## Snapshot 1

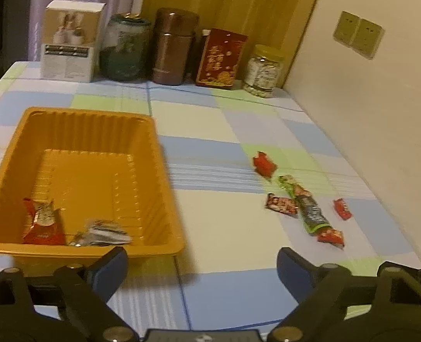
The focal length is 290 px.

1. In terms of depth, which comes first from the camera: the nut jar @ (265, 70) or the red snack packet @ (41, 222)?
the red snack packet
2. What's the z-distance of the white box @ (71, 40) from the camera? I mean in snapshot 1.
56.2 cm
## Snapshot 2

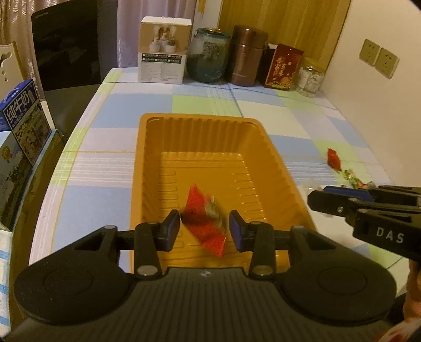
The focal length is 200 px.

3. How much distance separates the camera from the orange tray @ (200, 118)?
32.3 cm
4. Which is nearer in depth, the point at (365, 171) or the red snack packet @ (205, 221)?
the red snack packet @ (205, 221)
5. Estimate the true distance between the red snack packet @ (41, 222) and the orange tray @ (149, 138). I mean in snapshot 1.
20.2 cm
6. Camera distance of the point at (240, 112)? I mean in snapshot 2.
48.3 cm
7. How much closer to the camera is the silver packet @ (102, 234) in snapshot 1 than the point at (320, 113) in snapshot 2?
31.3 cm
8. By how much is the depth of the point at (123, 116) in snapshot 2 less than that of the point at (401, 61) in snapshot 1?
11.0 cm
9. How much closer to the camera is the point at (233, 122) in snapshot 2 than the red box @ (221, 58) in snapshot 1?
39.4 cm
